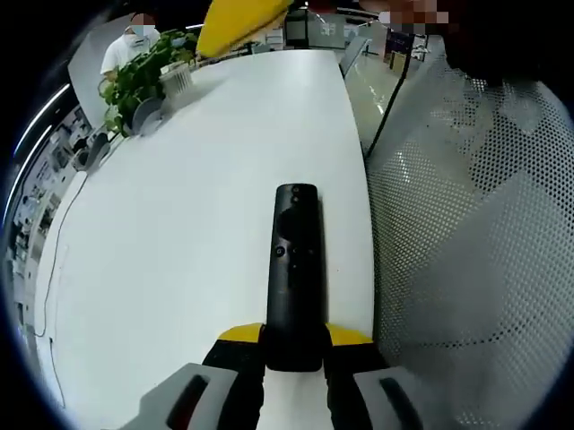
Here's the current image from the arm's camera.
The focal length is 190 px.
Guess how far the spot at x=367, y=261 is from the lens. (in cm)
14.4 cm

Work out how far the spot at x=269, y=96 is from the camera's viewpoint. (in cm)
31.5 cm

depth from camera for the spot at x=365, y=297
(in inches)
5.1 in

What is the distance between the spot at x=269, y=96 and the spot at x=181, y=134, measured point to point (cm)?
19.0 cm

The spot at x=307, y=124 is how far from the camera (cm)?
24.3 cm

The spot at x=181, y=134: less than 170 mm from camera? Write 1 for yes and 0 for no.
0

